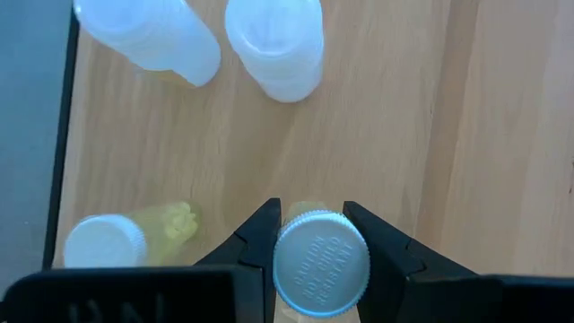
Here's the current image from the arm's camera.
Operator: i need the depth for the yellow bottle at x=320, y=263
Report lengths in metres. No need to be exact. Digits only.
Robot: 0.07
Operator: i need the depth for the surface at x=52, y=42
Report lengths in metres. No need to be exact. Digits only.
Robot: 0.21
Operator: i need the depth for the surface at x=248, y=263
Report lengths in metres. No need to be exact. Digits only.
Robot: 0.06
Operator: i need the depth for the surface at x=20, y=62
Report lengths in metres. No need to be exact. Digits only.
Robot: 0.21
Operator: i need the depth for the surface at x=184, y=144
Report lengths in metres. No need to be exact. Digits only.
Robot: 0.15
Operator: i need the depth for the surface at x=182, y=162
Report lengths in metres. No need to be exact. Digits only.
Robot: 0.15
